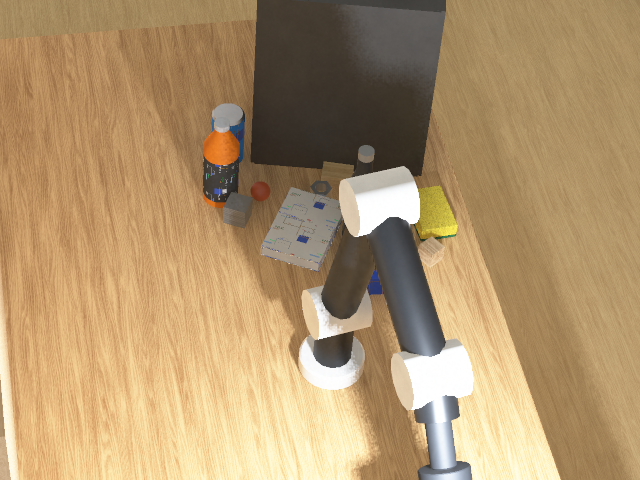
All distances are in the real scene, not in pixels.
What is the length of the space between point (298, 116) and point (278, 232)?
0.786ft

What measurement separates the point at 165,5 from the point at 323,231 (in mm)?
1768

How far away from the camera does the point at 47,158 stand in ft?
10.994

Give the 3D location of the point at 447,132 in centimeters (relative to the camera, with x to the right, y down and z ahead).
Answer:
(34.7, -29.2, 450.9)

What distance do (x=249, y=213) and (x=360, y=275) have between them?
0.586 meters

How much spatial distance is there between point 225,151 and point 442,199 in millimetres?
448

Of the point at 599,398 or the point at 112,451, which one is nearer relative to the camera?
the point at 112,451

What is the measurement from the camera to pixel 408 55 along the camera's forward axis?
3.144 m

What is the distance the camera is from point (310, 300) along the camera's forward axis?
2883mm

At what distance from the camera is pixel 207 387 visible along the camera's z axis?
117.39 inches

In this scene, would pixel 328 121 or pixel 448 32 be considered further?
pixel 448 32

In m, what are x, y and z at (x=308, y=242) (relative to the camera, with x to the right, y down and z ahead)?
(-0.022, 0.005, 3.204)

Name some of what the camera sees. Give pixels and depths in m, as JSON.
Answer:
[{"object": "ball", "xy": [260, 191], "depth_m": 3.277}, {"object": "nut", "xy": [322, 187], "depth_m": 3.330}]

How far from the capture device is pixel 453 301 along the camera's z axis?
3156 millimetres

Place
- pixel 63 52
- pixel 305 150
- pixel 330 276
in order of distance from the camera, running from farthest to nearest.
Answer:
pixel 63 52, pixel 305 150, pixel 330 276

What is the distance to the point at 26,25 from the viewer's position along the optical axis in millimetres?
4704

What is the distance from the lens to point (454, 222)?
3.253 metres

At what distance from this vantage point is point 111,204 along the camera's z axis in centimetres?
327.5
